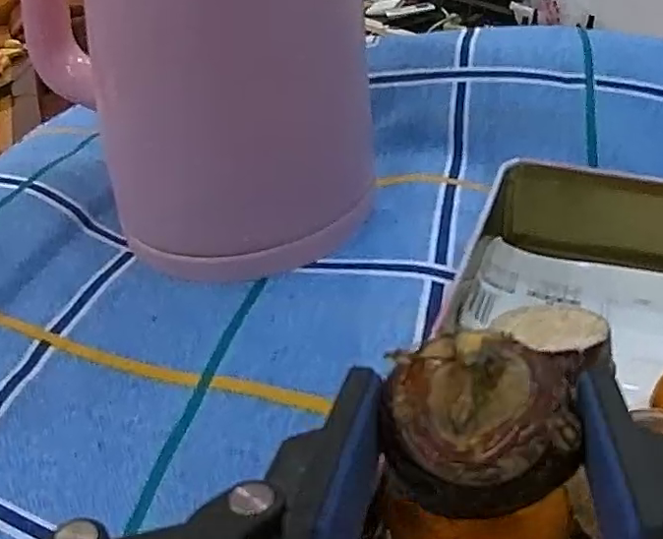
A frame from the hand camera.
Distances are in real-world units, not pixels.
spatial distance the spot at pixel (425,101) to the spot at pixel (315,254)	13.0 cm
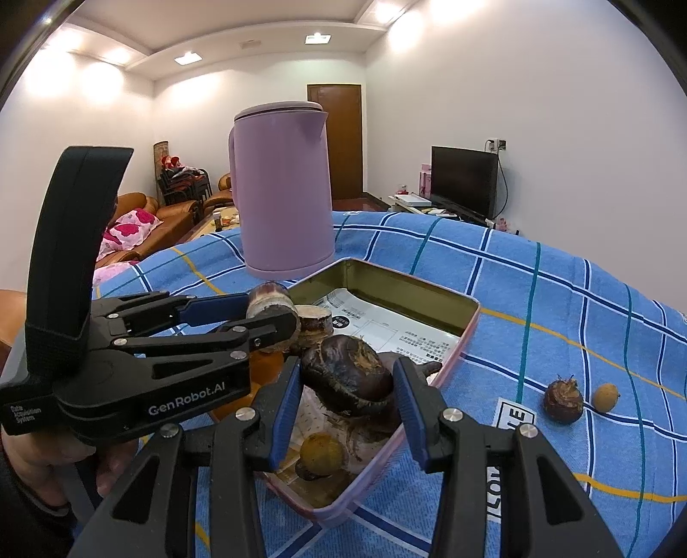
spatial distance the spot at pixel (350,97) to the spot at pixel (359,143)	84.7 cm
